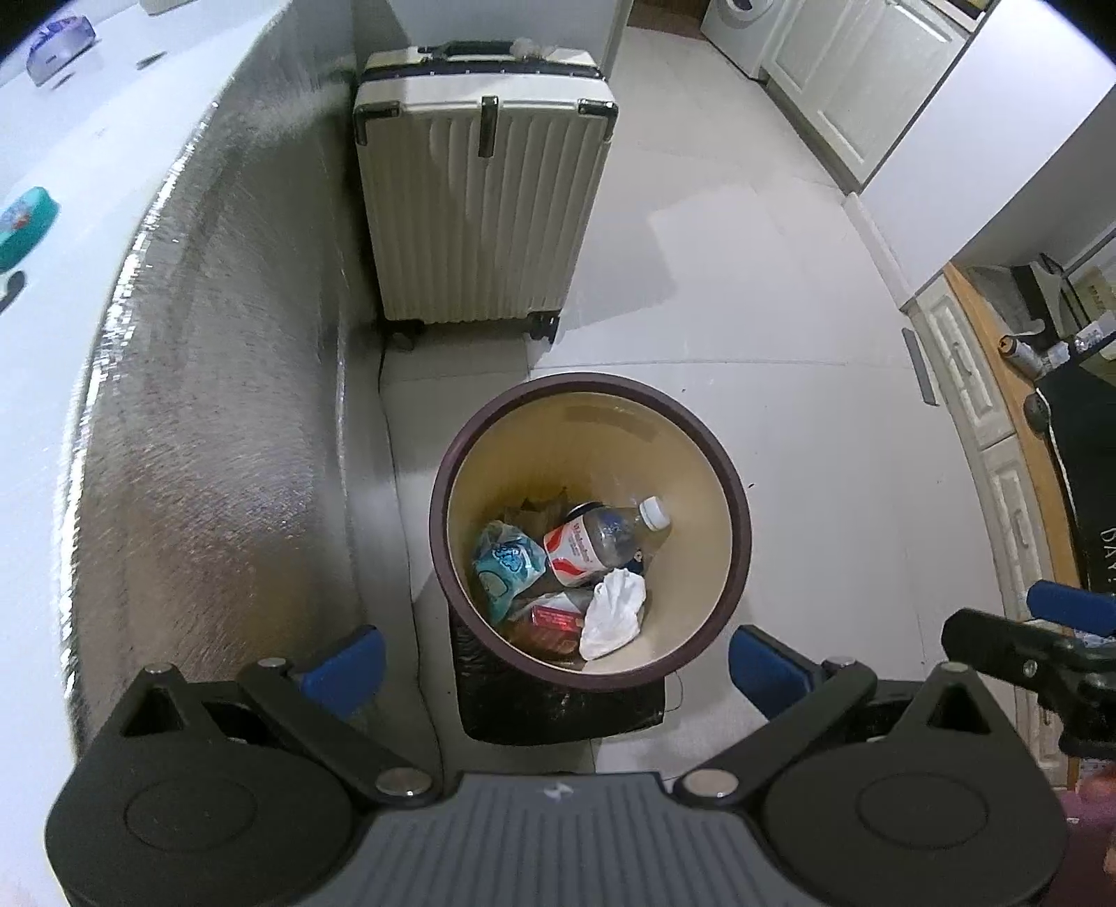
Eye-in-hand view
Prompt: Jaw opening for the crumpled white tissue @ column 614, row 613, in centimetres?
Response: roughly 5.5 cm

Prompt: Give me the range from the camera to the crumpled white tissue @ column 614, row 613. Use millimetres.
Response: I'd estimate 493 mm.

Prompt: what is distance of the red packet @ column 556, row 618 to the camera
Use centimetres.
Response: Roughly 51.4 cm from the viewpoint.

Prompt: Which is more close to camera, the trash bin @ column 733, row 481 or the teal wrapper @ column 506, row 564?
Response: That would be the trash bin.

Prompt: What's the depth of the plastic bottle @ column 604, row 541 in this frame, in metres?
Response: Its depth is about 0.514 m.

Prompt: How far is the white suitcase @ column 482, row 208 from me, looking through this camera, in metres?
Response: Approximately 0.667 m.

